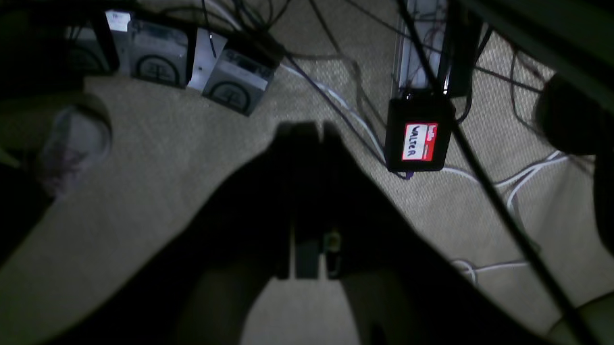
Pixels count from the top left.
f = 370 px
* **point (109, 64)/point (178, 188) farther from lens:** point (178, 188)
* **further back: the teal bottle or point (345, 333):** Can't see any teal bottle
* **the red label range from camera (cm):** 58.0
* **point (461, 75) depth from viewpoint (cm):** 52.4
